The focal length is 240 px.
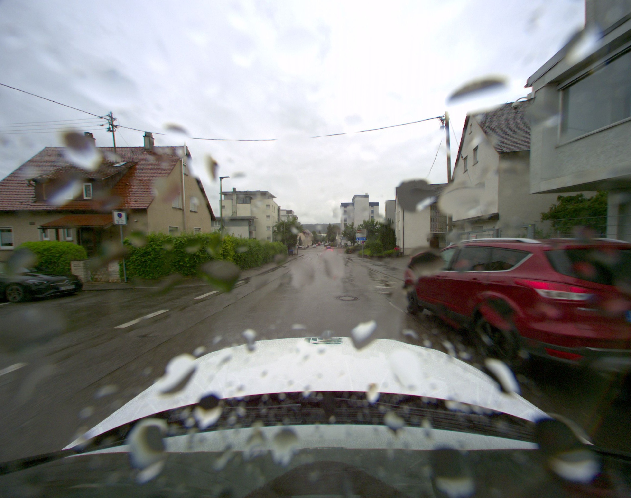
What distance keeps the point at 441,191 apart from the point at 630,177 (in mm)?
27444

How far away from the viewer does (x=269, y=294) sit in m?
8.43

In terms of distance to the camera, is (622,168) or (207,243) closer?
(622,168)

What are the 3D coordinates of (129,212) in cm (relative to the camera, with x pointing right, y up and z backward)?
(-1141, 208, -1417)

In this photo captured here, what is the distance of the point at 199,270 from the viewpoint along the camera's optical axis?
12.8 metres

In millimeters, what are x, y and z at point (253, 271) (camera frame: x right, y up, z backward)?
(-4725, -1691, -16783)

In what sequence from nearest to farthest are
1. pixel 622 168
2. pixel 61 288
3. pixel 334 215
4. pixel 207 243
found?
pixel 622 168, pixel 61 288, pixel 207 243, pixel 334 215

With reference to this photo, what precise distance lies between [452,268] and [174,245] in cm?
1225

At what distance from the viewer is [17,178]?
1568 centimetres

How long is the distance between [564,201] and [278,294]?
50.1 ft

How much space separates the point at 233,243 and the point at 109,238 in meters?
6.99

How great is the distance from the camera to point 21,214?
14.0 m

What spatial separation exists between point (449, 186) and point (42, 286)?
57.4 feet

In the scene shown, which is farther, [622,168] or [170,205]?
[170,205]

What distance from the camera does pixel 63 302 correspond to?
7998 mm

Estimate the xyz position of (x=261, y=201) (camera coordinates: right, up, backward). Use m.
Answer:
(-14.91, 11.60, -59.92)

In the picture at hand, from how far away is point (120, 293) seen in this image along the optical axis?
9.51 m

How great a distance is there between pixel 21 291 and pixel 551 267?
13906mm

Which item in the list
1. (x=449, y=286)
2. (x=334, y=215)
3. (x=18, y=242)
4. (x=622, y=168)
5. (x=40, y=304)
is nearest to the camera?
(x=449, y=286)

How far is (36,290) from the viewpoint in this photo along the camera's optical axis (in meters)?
8.15

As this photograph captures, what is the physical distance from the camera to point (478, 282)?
329 cm

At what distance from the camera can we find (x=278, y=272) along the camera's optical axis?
651 inches

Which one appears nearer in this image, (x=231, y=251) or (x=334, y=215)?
(x=231, y=251)
